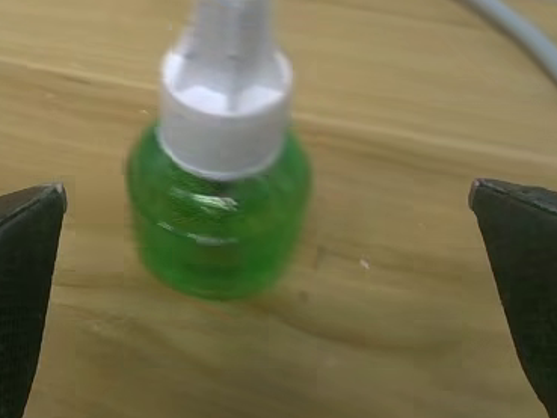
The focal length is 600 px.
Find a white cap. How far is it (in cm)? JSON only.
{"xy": [225, 74], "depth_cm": 10.1}
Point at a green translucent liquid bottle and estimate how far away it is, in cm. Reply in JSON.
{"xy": [215, 240], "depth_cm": 12.8}
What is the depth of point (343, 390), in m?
0.123
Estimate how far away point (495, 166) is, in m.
0.170
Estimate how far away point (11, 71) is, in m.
0.199
